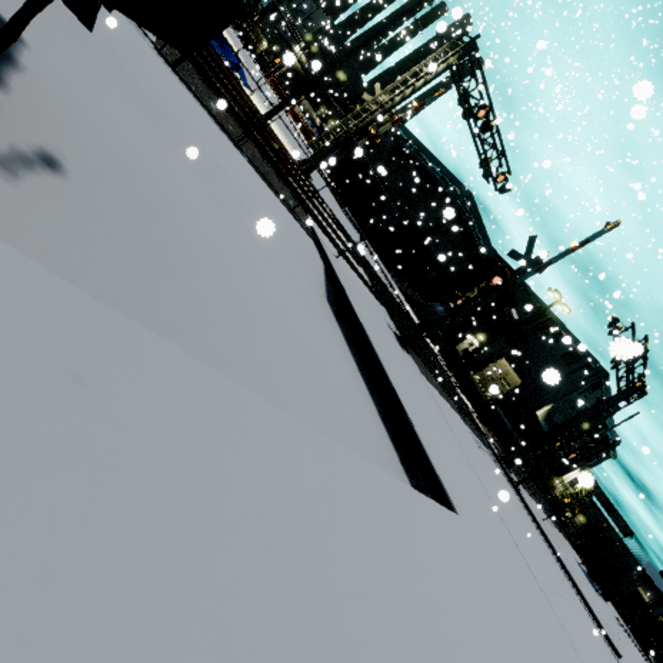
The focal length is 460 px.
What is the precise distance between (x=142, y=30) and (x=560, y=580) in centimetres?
2273

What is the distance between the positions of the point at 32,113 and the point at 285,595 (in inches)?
151

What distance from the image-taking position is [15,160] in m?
3.02

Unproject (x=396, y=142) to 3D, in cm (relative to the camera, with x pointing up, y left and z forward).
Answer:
(2135, -734, 4966)

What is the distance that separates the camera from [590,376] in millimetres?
58199

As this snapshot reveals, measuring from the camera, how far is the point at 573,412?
215ft

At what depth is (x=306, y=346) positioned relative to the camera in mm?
6629

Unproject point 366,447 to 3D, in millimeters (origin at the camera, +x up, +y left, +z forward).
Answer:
(-1580, -492, 6433)

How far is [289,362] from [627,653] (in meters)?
40.4

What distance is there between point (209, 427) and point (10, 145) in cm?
243

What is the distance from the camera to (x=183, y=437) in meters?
2.18

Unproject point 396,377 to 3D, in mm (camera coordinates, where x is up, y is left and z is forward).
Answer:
(-896, -1310, 9192)

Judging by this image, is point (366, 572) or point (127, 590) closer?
point (127, 590)

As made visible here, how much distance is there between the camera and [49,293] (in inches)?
75.0

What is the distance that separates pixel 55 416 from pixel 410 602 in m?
2.91

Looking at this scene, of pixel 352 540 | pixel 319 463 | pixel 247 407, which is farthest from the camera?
pixel 319 463

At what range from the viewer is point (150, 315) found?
342cm

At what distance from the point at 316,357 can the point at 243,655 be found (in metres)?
5.03

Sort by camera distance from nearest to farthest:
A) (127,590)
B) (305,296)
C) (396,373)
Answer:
(127,590) → (305,296) → (396,373)

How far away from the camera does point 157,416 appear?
2089 millimetres

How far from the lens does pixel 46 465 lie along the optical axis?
1489 mm

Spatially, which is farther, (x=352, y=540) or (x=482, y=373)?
(x=482, y=373)

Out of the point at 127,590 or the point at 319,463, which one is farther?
the point at 319,463
